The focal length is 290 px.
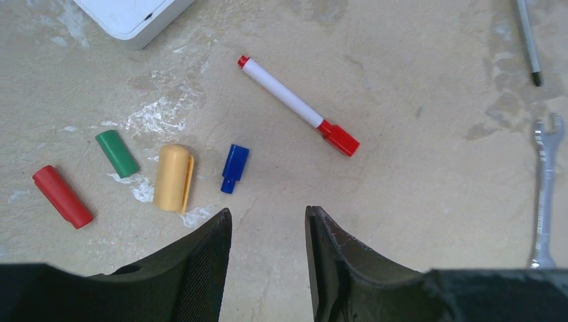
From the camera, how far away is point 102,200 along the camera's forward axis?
0.617 ft

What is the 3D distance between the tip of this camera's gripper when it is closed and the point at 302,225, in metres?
0.080

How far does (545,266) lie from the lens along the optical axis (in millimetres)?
281

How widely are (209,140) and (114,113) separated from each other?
0.062 m

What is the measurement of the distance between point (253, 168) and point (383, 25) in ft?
0.483

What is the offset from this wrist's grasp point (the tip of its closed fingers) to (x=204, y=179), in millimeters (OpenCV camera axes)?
(-51, -13, 54)

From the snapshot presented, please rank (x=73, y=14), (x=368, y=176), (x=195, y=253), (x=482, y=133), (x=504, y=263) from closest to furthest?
(x=195, y=253) → (x=73, y=14) → (x=368, y=176) → (x=482, y=133) → (x=504, y=263)

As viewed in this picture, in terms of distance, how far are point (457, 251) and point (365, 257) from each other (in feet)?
0.746

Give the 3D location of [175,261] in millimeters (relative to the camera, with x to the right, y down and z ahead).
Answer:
(-30, 26, 77)

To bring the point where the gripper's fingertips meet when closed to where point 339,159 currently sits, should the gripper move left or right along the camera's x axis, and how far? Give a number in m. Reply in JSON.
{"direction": "right", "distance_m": 0.047}

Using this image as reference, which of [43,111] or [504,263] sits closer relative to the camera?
[43,111]

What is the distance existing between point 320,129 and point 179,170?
10.0 centimetres

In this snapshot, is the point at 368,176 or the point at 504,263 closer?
the point at 368,176

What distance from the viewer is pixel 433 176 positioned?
0.245 metres

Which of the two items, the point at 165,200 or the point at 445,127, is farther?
the point at 445,127

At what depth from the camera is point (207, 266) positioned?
3.56 inches

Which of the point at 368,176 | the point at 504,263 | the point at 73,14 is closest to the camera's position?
the point at 73,14

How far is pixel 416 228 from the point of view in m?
0.247

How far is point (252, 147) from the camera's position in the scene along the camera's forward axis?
0.207 meters

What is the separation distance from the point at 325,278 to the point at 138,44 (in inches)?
6.81

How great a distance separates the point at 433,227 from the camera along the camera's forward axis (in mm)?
251

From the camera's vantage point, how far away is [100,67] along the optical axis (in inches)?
7.05

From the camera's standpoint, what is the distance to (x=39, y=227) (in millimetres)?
181

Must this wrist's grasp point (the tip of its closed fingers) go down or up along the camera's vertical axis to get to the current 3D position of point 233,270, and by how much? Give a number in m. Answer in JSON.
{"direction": "down", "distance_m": 0.055}

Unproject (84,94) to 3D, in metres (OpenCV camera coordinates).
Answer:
(-0.128, -0.043, 0.179)

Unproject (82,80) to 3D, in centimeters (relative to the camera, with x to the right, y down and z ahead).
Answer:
(-12.9, -5.2, 17.8)

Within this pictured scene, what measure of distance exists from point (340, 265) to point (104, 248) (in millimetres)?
182
